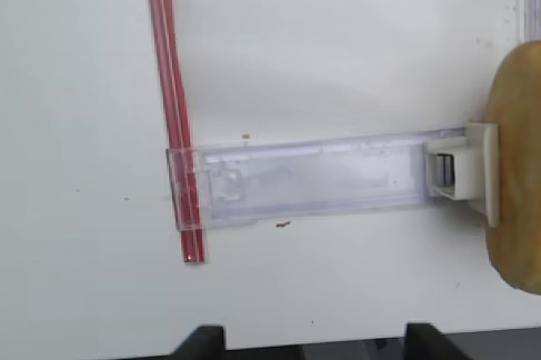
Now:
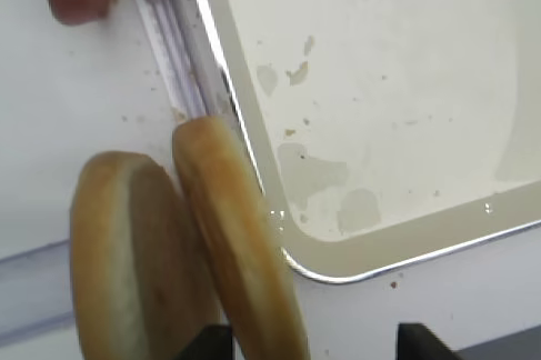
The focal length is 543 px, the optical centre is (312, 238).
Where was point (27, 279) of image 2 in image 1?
[356, 161]
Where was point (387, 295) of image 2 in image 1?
out of view
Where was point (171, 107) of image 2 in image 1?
[518, 39]
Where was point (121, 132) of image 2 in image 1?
[471, 53]
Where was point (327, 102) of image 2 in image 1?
out of view
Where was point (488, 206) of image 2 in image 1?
out of view
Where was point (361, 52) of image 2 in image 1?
out of view
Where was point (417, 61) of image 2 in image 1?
out of view
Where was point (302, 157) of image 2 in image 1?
out of view
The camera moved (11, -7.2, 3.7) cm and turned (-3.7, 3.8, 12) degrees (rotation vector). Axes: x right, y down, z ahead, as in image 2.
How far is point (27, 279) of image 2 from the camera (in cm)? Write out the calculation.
Same point in image 1: (356, 161)
Lens distortion: small
Without the rotation = (356, 161) rotated by (3.7, -3.8, -12) degrees = (300, 121)
Disparity in x = 300 - 27 = 273 px
Pixels from centre = 300 - 312 = -12 px
Depth = (focal length * move right - pixels from centre * move ahead) / disparity = (543 * 11 - (-12) * 3.7) / 273 = (5973 - (-44.4)) / 273 = 6017.4 / 273 = 22.0 cm
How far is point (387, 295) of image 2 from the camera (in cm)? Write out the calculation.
Same point in image 1: out of view, so can't triangulate
Estimated depth ≈ 25.1 cm
